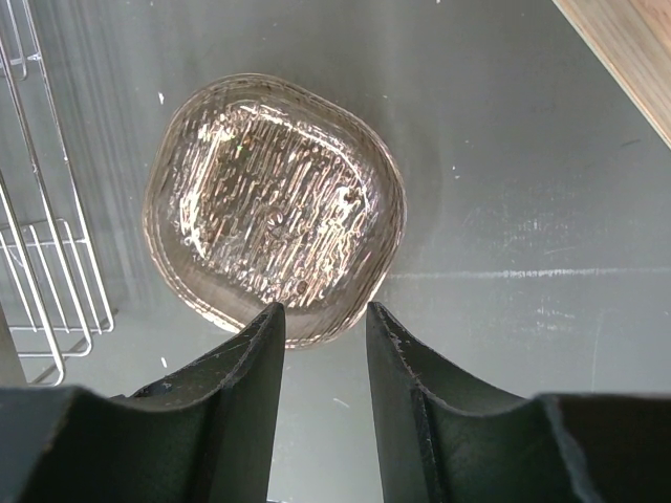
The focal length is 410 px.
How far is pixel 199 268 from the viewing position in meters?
0.26

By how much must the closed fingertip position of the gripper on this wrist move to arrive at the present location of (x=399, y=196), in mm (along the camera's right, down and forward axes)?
(38, -51, 67)

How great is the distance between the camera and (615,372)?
0.754 ft

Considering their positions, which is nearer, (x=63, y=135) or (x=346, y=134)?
(x=346, y=134)

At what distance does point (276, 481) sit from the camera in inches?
12.23

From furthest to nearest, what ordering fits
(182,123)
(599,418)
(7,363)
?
(182,123), (7,363), (599,418)

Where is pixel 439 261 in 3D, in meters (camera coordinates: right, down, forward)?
(0.060, 0.004, 0.237)

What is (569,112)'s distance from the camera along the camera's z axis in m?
0.20

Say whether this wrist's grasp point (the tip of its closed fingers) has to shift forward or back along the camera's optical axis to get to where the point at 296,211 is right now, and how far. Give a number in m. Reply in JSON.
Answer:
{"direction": "forward", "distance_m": 0.087}

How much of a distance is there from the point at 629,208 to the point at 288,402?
0.778ft

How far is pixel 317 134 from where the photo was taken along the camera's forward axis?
22.0cm

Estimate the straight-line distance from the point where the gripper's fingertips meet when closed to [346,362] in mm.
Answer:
130

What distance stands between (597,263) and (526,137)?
77mm

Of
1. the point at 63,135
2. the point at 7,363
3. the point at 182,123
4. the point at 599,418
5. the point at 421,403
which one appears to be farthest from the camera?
the point at 63,135

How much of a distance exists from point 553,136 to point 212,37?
0.19 meters

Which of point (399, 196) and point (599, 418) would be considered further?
point (399, 196)

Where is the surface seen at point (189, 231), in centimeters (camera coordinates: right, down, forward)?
(-8.9, -1.5, 25.0)

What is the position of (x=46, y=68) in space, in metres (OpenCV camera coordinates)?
(-0.187, -0.121, 0.263)

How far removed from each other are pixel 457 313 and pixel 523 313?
3.6cm

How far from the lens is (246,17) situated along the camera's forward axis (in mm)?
226

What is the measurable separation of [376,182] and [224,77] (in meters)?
0.10

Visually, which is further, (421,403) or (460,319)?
(460,319)

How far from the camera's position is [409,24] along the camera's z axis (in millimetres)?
209

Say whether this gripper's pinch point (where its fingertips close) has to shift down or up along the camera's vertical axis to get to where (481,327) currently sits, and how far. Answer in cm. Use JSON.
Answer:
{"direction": "down", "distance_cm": 2.3}

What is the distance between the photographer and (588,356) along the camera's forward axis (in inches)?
9.10

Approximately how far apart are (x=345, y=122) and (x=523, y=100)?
0.297 ft

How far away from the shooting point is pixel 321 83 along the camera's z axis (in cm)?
22.6
